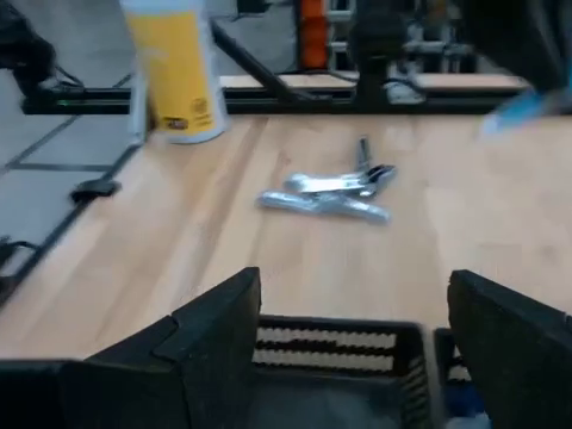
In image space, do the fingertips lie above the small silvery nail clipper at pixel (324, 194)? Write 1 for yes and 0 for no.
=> 0
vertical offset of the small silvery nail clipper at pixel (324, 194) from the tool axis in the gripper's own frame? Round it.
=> down: 8 cm
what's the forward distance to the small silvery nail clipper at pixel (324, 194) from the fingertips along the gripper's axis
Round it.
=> 34 cm
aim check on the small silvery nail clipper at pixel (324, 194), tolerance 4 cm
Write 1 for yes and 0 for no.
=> 0
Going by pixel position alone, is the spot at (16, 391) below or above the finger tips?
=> below
